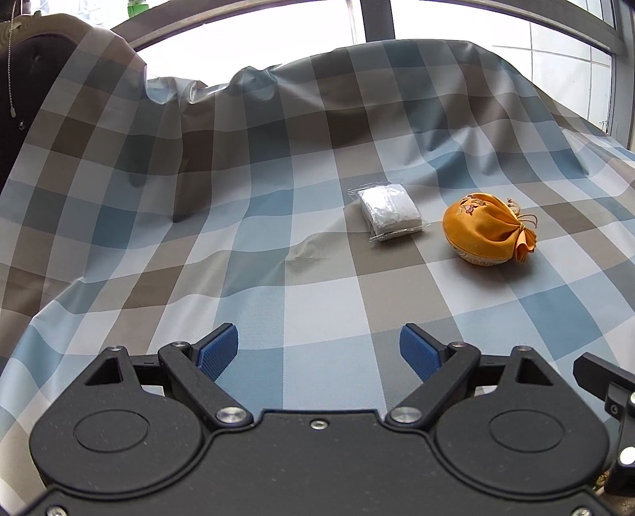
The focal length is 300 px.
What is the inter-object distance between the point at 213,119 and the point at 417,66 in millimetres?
339

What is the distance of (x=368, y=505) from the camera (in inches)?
1.40

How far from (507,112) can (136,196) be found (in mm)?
615

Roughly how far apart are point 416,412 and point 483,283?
195mm

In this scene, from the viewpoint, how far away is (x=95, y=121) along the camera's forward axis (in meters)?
0.336

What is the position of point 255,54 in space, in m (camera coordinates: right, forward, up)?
(-0.161, 0.593, 0.503)

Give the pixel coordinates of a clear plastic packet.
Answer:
[391,212]

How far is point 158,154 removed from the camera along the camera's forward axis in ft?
1.288

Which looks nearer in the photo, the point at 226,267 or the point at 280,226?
the point at 226,267

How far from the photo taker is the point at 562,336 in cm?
16.1

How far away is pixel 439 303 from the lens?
212 millimetres

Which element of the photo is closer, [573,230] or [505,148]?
[573,230]

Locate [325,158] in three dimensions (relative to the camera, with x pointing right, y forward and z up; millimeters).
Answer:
(7, 413, 144)

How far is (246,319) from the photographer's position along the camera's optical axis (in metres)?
0.228

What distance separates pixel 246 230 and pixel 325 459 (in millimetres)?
303

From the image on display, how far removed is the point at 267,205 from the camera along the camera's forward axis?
37.5 cm

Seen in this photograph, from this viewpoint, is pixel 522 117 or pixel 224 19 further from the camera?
pixel 224 19

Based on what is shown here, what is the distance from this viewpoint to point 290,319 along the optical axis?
22.2cm
